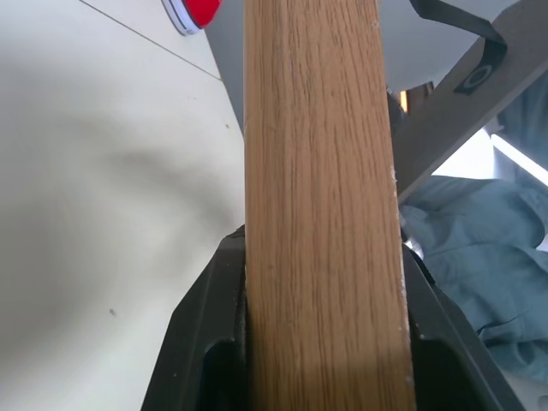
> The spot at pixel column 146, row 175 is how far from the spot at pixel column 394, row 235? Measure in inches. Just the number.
9.6
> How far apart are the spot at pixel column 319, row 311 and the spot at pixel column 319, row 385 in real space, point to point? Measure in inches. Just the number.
0.5
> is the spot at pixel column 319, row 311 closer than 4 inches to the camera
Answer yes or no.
yes
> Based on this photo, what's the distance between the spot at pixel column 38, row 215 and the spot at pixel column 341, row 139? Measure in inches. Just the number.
6.5
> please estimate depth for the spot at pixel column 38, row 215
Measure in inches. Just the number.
6.5
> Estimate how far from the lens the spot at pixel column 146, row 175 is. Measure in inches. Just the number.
10.6
